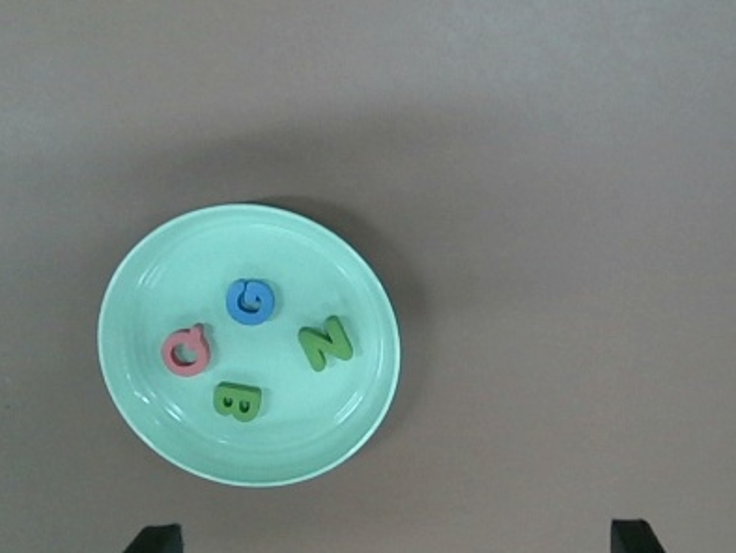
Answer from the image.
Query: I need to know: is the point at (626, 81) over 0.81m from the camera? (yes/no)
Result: no
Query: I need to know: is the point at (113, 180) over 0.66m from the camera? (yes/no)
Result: no
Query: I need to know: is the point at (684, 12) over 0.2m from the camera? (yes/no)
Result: yes
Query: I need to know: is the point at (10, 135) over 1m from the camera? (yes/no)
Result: no
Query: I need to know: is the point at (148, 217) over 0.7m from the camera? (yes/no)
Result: no
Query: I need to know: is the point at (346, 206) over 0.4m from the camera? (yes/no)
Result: yes
